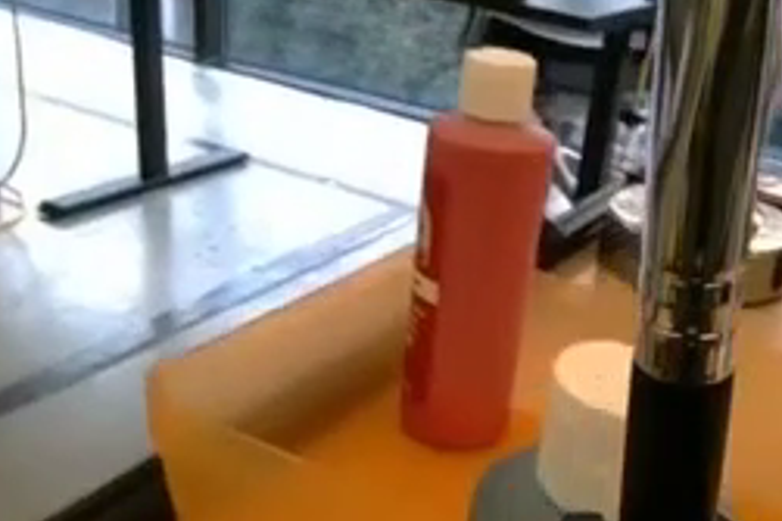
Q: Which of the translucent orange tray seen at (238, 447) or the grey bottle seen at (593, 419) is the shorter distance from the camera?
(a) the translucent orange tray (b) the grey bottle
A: b
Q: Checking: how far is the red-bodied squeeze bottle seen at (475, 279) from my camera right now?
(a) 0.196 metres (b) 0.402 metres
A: b
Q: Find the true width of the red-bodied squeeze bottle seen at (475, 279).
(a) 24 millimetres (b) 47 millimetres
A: b
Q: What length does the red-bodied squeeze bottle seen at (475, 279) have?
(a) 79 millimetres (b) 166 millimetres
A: b
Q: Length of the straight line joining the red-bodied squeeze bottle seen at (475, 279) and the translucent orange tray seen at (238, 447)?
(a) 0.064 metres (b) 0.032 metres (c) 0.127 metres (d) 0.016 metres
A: c
